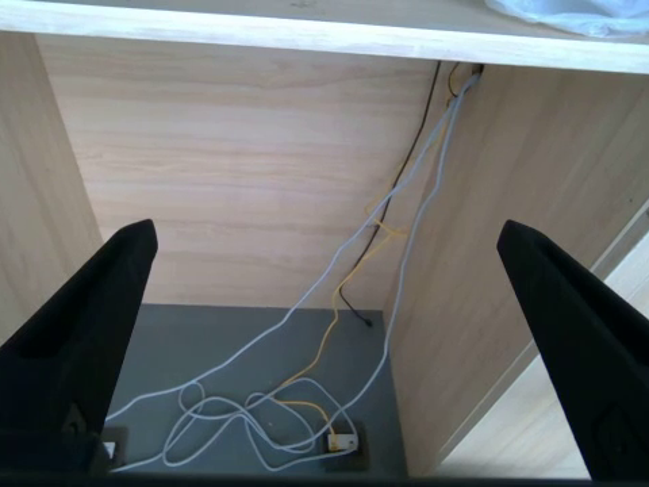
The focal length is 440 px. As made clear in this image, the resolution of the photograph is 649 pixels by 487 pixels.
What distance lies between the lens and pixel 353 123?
87.9cm

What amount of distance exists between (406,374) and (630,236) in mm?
682

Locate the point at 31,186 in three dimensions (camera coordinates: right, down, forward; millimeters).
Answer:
(-480, -93, 741)

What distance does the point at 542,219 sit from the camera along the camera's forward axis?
597 millimetres

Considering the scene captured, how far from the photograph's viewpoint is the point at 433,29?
29.2 centimetres

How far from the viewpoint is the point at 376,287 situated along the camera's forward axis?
3.967 ft

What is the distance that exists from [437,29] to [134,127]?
70.8 cm

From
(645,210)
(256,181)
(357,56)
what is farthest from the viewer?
(256,181)

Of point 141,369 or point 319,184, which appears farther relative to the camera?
point 141,369

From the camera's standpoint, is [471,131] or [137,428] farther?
[137,428]

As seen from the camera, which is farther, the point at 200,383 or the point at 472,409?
the point at 200,383

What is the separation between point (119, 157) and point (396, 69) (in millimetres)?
546

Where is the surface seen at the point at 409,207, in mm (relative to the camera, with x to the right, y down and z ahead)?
(182, -73, 1022)

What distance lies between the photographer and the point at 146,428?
1013 mm

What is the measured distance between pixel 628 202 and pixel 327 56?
516 mm

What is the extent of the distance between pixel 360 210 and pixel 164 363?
600mm

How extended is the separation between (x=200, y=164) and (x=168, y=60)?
210 millimetres

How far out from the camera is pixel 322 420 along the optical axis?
1.059 meters

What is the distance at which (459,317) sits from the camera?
811 mm

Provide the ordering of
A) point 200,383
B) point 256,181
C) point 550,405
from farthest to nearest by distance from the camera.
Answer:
1. point 200,383
2. point 256,181
3. point 550,405

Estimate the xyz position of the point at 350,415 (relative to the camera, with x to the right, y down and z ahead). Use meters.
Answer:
(0.060, 0.405, 1.077)

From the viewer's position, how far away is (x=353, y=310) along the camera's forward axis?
124.6 cm

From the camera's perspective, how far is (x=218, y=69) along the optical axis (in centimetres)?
79.1
